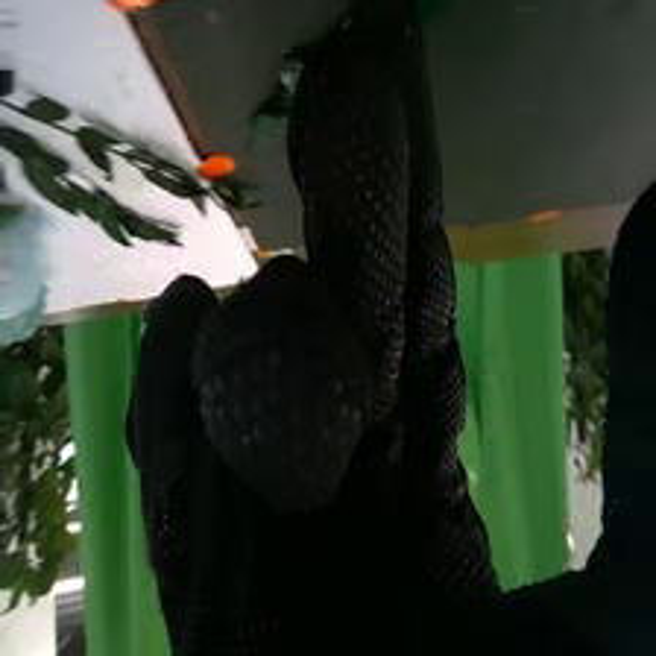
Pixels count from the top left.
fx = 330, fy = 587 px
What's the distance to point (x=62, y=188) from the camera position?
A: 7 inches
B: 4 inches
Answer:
A
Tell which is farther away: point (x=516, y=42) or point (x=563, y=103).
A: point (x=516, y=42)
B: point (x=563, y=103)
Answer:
B
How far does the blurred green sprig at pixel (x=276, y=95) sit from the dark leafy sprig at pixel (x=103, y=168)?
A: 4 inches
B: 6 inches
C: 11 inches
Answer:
A
